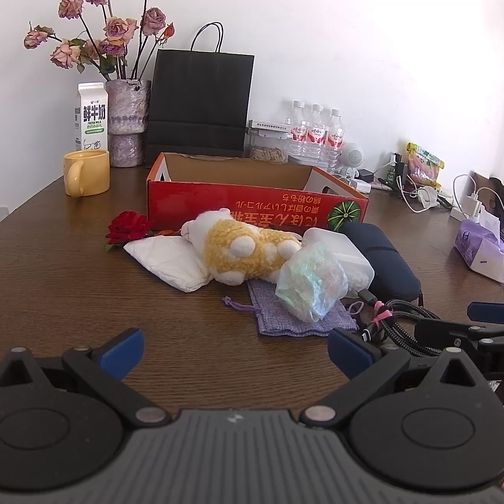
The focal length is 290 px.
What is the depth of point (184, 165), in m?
0.556
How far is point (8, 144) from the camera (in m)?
0.685
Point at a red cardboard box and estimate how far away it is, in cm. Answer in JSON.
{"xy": [284, 196], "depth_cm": 38.4}
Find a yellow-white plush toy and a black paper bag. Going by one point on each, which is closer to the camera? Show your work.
Yellow-white plush toy: pixel (237, 251), depth ≈ 25.7 cm
Black paper bag: pixel (200, 91), depth ≈ 63.9 cm
Depths: 25.7 < 63.9
Closer: yellow-white plush toy
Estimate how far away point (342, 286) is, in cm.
23.2
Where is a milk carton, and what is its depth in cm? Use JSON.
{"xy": [90, 109], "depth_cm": 56.2}
